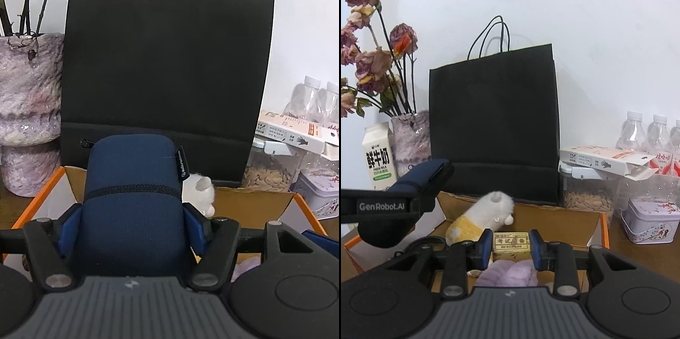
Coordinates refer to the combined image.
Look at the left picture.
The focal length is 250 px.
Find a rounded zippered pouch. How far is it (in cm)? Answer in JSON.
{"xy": [134, 191], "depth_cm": 13.6}
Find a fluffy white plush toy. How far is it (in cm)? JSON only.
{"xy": [201, 191], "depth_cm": 25.4}
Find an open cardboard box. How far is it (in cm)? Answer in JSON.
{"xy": [251, 201], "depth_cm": 30.0}
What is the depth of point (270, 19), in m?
0.23
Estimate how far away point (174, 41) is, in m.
0.27
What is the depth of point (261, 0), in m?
0.23
